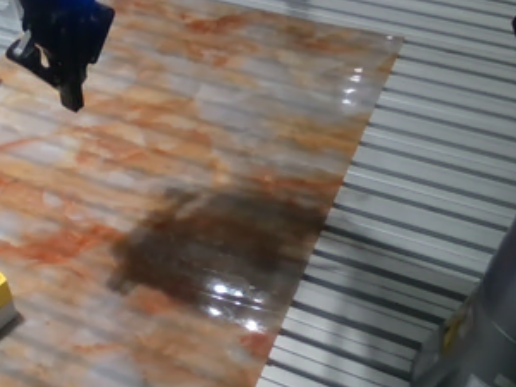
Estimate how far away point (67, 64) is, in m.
0.784
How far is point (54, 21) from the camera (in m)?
0.749
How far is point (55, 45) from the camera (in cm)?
76.6
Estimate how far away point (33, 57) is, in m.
0.750
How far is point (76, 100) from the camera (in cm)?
82.8
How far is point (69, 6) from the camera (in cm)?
72.3
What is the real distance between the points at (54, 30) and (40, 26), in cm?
1.8
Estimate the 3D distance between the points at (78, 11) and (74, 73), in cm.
7.0
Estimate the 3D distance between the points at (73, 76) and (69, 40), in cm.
4.4
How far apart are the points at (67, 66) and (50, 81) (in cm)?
2.5
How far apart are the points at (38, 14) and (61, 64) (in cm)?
6.2
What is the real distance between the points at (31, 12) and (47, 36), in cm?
2.8
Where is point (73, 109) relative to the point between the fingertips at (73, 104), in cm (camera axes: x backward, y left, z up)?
1.2, -0.2, -0.8
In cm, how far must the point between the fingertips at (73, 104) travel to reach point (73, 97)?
2.3
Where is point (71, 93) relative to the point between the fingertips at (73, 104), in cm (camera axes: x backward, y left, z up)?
2.7, -0.2, 0.5
